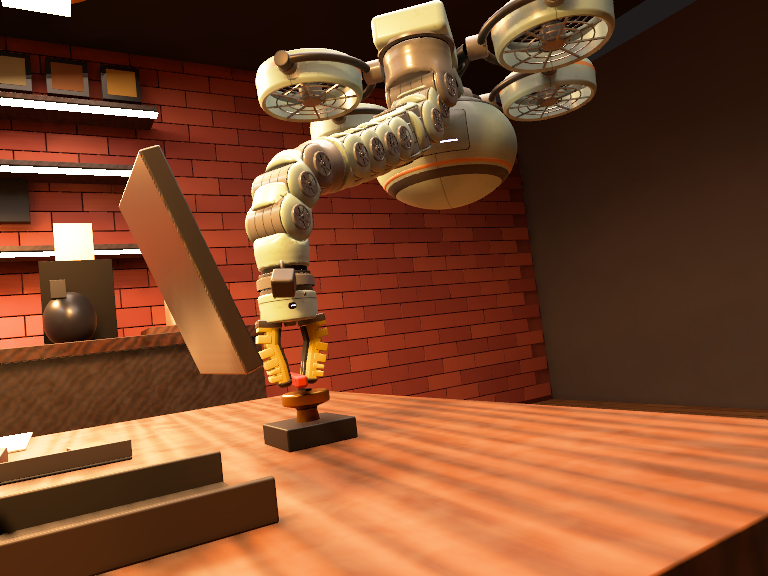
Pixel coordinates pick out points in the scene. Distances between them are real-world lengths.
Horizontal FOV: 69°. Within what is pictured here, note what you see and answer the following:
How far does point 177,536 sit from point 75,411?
1980mm

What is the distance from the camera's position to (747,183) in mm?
3908

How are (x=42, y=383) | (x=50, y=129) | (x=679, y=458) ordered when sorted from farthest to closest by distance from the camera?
(x=50, y=129) → (x=42, y=383) → (x=679, y=458)

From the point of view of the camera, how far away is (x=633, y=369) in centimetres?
477.2

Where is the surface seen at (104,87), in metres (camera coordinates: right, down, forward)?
(-1.869, -1.341, 3.742)

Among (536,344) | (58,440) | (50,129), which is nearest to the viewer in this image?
(58,440)

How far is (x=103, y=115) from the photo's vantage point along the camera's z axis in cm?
360.2

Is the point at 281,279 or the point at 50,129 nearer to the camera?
the point at 281,279

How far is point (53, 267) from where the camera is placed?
263.6 centimetres

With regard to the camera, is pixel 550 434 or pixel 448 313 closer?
pixel 550 434

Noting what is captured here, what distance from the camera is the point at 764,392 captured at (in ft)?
12.788

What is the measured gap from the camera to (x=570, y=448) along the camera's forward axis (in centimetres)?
50.2

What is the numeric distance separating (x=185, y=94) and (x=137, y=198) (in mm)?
4123

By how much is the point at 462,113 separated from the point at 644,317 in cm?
406.9

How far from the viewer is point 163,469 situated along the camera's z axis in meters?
0.496

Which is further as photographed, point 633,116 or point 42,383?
point 633,116

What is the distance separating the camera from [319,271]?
4.437 meters

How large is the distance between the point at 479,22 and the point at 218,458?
165.58 inches

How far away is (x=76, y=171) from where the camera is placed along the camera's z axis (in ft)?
11.033

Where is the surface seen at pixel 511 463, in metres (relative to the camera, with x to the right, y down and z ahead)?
(0.108, 0.149, 0.475)

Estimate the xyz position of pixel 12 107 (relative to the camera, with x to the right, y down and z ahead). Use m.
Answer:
(-2.223, -1.080, 3.349)

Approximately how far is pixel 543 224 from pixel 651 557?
5514mm

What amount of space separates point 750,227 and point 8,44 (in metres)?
5.086
